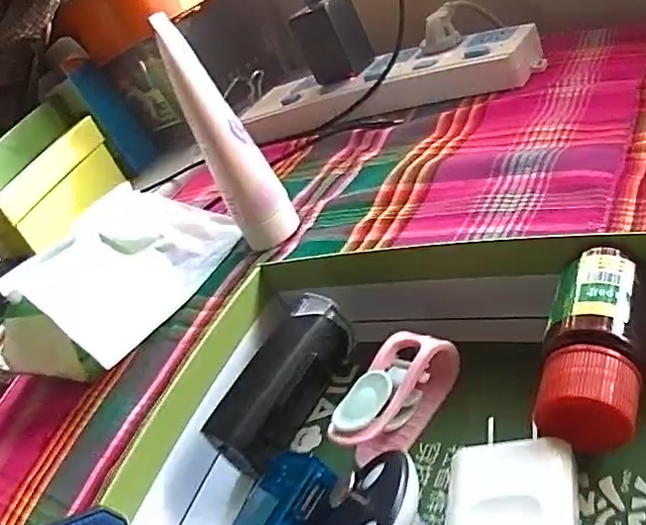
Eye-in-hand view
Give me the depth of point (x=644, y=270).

6.3 inches

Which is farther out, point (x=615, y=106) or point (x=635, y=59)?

point (x=635, y=59)

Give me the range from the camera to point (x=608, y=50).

15.4 inches

